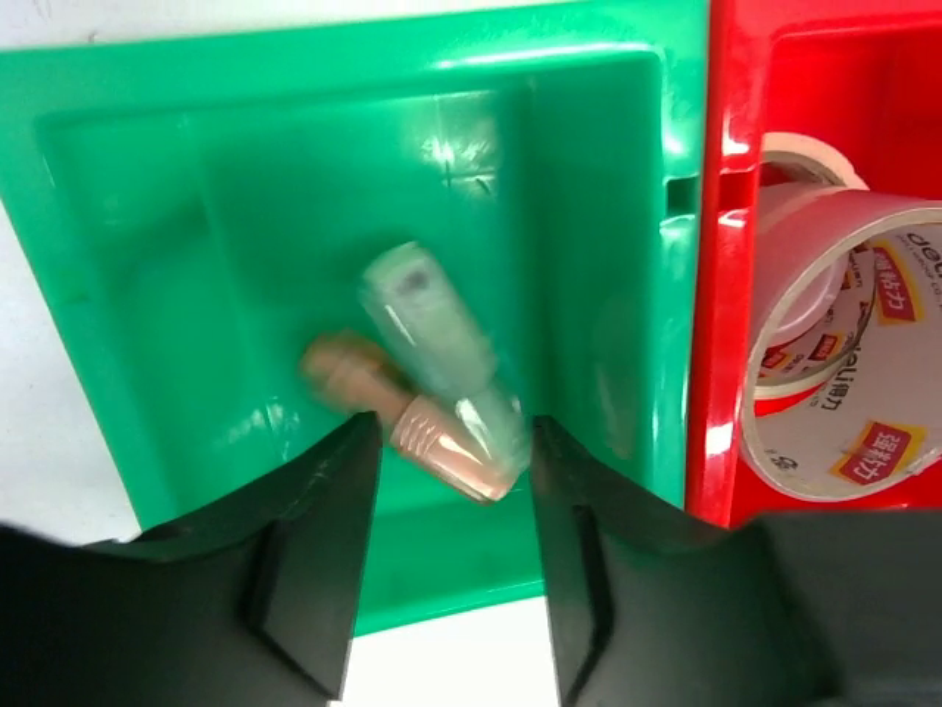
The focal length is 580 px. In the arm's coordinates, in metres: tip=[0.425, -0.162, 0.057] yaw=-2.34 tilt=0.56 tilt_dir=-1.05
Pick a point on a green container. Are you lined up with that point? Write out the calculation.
Green container: at (203, 190)
Where the gripper would land: (441, 389)
Gap right in the picture ≈ -0.063 m
Gap up in the picture ≈ 0.058 m
Picture right, in the arm's axes = (cos(yaw), sin(yaw)) = (cos(-2.34), sin(-2.34)) = (-0.696, -0.718)
Picture up, in the arm's axes = (-sin(yaw), cos(yaw)) = (0.718, -0.696)
Move = gap right * picture right + gap up * picture up = -0.063 * (-0.696, -0.718) + 0.058 * (0.718, -0.696) = (0.085, 0.005) m
Target = tip + move = (0.425, -0.162) + (0.085, 0.005) = (0.510, -0.157) m
Length of the move = sqrt(0.085^2 + 0.005^2) = 0.085 m
Lined up (within 0.02 m)? 0.085 >= 0.02, so no
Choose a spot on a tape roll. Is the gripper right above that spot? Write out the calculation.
Tape roll: at (819, 449)
Where the gripper would land: (441, 389)
Gap right in the picture ≈ 0.115 m
Gap up in the picture ≈ -0.020 m
Picture right, in the arm's axes = (cos(yaw), sin(yaw)) = (cos(-2.34), sin(-2.34)) = (-0.696, -0.718)
Picture up, in the arm's axes = (-sin(yaw), cos(yaw)) = (0.718, -0.696)
Move = gap right * picture right + gap up * picture up = 0.115 * (-0.696, -0.718) + (-0.020) * (0.718, -0.696) = (-0.094, -0.069) m
Target = tip + move = (0.425, -0.162) + (-0.094, -0.069) = (0.331, -0.231) m
Length of the move = sqrt((-0.094)^2 + (-0.069)^2) = 0.117 m
Lined up (within 0.02 m)? 0.117 >= 0.02, so no
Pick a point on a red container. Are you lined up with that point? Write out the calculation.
Red container: at (842, 72)
Where the gripper would land: (441, 389)
Gap right in the picture ≈ 0.129 m
Gap up in the picture ≈ 0.091 m
Picture right, in the arm's axes = (cos(yaw), sin(yaw)) = (cos(-2.34), sin(-2.34)) = (-0.696, -0.718)
Picture up, in the arm's axes = (-sin(yaw), cos(yaw)) = (0.718, -0.696)
Move = gap right * picture right + gap up * picture up = 0.129 * (-0.696, -0.718) + 0.091 * (0.718, -0.696) = (-0.024, -0.156) m
Target = tip + move = (0.425, -0.162) + (-0.024, -0.156) = (0.401, -0.318) m
Length of the move = sqrt((-0.024)^2 + (-0.156)^2) = 0.158 m
Lined up (within 0.02 m)? 0.158 >= 0.02, so no
